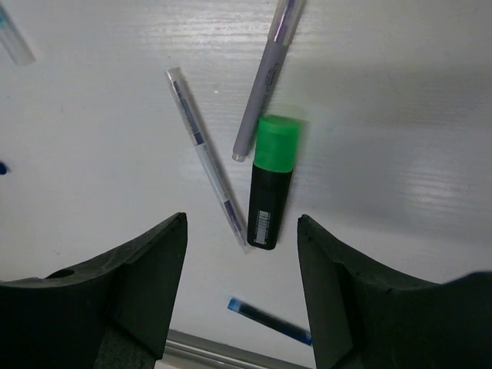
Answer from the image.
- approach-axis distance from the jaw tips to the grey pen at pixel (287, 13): 3.8 inches.
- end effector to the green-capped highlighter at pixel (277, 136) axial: 2.4 inches.
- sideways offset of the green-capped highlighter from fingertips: 0.8 inches to the right.
